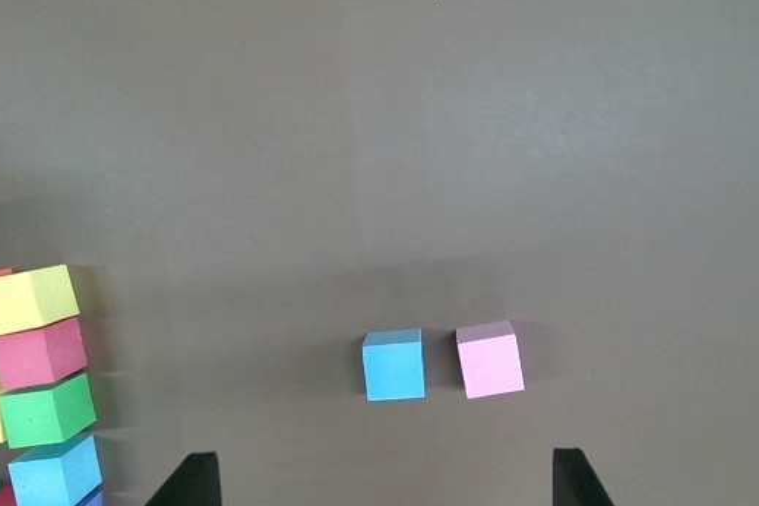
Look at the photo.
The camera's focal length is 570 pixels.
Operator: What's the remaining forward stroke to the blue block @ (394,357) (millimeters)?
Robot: 416 millimeters along the approach axis.
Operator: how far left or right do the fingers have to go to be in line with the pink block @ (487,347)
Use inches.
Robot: Maybe 3 inches right.
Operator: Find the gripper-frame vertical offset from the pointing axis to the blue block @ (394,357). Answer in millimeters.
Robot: Move the gripper 97 millimeters down.
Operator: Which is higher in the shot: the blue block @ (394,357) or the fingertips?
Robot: The blue block @ (394,357) is higher in the shot.
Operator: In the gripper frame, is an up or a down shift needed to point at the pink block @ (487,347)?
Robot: You'd move down.
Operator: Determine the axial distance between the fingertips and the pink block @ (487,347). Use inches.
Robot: Around 16 inches forward.
